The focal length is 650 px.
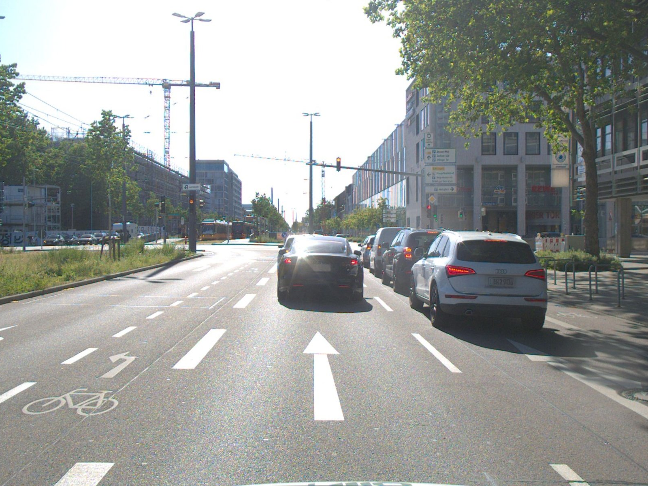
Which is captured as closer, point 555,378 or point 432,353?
point 555,378

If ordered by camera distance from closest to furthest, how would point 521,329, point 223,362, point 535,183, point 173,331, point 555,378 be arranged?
1. point 555,378
2. point 223,362
3. point 173,331
4. point 521,329
5. point 535,183

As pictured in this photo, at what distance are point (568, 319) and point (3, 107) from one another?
44.1 feet

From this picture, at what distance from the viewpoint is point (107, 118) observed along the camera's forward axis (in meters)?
26.8

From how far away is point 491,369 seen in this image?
7.62m

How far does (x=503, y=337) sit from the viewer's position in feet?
33.2

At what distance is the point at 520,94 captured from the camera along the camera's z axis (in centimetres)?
3224

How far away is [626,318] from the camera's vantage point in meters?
13.3

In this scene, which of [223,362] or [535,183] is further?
[535,183]

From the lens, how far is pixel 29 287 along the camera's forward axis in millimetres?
14779

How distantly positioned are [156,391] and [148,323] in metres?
4.55

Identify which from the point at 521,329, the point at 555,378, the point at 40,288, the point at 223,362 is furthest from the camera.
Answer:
the point at 40,288

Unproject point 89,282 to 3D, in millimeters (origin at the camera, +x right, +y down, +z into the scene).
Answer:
(-6364, 1007, 17762)

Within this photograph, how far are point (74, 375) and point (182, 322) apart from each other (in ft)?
12.8

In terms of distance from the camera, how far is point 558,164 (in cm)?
3839

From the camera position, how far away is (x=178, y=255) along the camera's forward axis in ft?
109

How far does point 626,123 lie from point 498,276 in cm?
2823

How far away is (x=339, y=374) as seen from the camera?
7.06 metres

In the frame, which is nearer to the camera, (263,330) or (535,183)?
(263,330)

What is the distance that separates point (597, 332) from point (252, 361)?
20.9 feet

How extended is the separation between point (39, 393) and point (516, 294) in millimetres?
7375

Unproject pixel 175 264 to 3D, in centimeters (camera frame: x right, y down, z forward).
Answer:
(-653, 89, 2872)

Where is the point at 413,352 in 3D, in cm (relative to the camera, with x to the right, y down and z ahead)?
(116, 136, 847)
